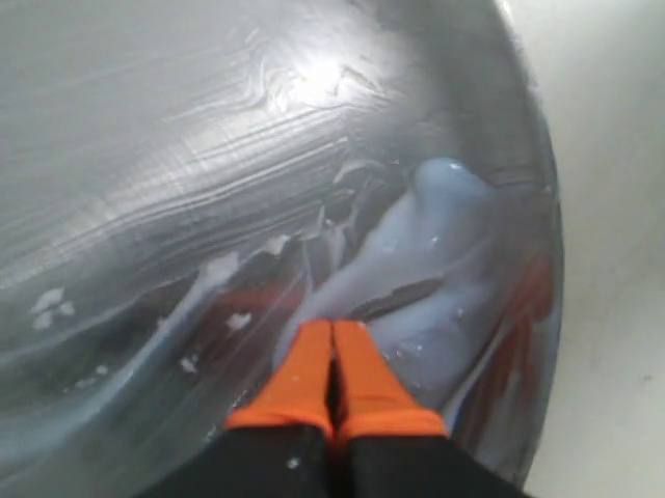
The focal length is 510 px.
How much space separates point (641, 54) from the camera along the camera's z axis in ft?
0.479

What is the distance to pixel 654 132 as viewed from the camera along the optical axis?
14.9 cm

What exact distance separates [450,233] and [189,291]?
65 mm

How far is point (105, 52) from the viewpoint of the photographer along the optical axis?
0.355 feet

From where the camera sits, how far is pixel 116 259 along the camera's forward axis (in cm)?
11.2

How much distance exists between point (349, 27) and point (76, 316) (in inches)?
3.54

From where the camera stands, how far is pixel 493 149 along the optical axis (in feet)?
0.423

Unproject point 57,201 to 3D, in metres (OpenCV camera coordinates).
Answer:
(-0.057, -0.005, 0.108)

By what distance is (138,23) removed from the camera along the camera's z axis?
0.360 feet

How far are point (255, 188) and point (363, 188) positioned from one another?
0.027 meters

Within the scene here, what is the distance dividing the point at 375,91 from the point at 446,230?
0.128 feet

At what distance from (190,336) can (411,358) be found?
0.055 metres

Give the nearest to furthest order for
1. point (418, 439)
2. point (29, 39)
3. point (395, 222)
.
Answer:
point (418, 439) < point (29, 39) < point (395, 222)

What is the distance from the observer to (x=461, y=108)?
0.128 meters

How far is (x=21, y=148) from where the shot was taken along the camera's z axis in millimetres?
105

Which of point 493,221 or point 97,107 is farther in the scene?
point 493,221

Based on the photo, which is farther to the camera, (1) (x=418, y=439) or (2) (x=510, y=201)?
(2) (x=510, y=201)

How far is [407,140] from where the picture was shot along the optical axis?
12.8 cm

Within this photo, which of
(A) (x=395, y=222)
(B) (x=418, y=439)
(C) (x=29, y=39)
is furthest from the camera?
(A) (x=395, y=222)

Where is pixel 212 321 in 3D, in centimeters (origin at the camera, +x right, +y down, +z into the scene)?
(-2.7, 2.2, 11.9)

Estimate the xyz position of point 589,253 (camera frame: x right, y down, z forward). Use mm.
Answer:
(73, 8, 146)

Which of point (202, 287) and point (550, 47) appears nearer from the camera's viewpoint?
point (202, 287)
